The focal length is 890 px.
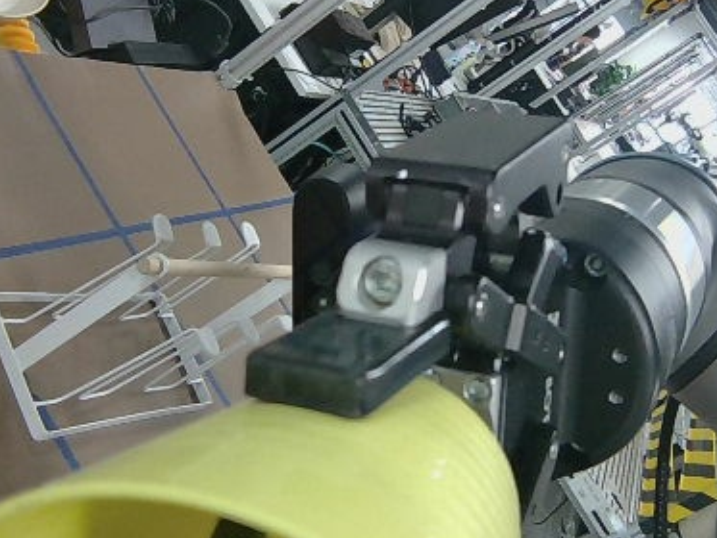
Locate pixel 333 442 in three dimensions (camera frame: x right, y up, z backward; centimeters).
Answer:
(-0.3, -2.4, -12.7)

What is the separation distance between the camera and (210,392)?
3.188ft

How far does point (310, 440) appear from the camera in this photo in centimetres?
12.6

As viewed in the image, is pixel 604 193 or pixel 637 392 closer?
pixel 637 392

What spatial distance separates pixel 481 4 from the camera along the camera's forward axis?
194.3cm

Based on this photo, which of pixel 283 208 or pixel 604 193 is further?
pixel 283 208

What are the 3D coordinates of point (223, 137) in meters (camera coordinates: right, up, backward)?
(-0.201, 0.197, -1.341)

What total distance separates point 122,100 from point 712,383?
0.956m

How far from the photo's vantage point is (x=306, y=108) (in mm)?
2116

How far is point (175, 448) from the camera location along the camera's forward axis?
0.413ft

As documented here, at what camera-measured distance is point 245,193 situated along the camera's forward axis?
1298 millimetres

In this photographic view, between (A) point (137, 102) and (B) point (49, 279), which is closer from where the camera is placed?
(B) point (49, 279)

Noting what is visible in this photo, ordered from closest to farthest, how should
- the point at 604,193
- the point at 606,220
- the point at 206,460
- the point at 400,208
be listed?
the point at 206,460 < the point at 400,208 < the point at 606,220 < the point at 604,193

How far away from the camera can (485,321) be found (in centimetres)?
17.0

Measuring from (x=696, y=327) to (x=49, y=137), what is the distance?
80.8 centimetres

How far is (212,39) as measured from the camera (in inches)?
56.43

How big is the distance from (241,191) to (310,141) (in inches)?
32.19

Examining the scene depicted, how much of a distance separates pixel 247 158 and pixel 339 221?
1109 mm

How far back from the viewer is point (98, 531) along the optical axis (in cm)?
13.9

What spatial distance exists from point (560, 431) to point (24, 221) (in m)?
0.736

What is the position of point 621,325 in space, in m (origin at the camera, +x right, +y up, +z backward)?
(0.071, -0.015, -0.237)

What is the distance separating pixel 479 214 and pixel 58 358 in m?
0.718

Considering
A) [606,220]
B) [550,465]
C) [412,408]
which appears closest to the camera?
[412,408]
